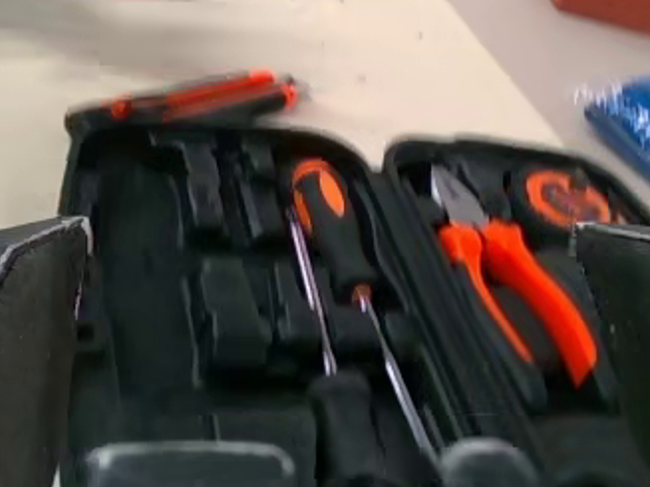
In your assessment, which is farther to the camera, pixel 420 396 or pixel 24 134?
pixel 24 134

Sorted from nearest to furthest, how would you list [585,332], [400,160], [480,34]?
[585,332] → [400,160] → [480,34]

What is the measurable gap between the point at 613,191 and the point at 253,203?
7.77 inches

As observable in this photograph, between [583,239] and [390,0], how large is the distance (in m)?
0.556

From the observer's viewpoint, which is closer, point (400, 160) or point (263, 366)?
point (263, 366)

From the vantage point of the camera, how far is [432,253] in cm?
33.6

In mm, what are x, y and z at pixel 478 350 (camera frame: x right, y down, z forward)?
(57, 39, 295)

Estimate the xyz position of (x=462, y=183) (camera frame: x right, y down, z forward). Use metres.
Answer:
(0.069, -0.031, 0.396)

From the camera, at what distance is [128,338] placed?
0.275 metres

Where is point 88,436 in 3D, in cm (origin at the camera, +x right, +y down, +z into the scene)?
(-7.0, 5.7, 23.3)

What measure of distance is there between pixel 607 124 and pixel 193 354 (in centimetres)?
34.5

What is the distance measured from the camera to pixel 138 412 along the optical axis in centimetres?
24.9

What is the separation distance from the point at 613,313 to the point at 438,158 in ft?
1.037

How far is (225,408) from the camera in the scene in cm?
25.7

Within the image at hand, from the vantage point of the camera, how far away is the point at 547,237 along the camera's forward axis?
14.66 inches

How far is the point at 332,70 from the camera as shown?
19.87 inches

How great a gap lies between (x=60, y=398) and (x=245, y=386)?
194mm

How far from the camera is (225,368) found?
0.274m

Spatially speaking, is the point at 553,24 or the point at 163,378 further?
the point at 553,24

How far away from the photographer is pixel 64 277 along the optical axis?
0.091 metres

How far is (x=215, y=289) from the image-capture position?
0.292 m

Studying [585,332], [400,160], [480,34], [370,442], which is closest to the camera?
[370,442]

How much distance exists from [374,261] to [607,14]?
483 mm
